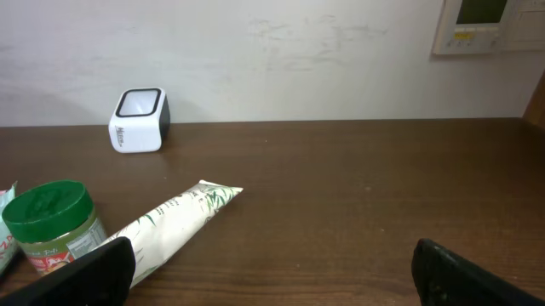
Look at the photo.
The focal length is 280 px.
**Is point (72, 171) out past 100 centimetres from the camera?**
no

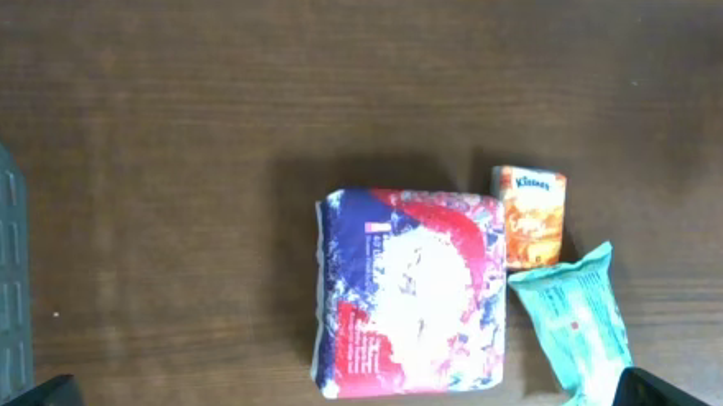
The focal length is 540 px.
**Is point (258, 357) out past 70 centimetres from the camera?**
no

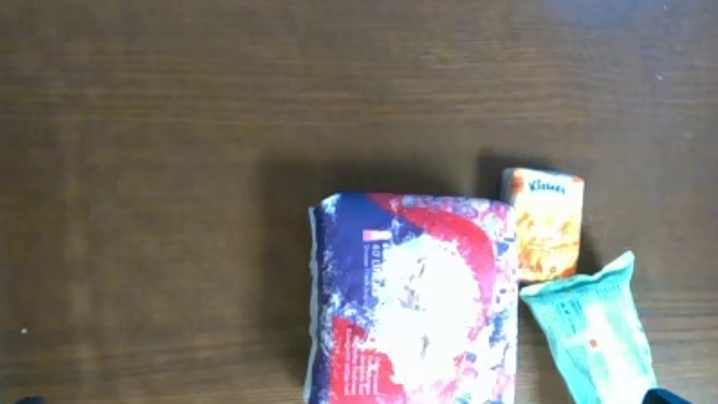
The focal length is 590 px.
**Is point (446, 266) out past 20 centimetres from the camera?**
yes

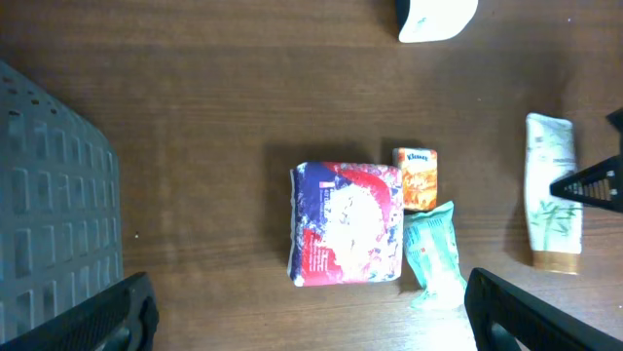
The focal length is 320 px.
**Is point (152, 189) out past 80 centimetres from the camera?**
no

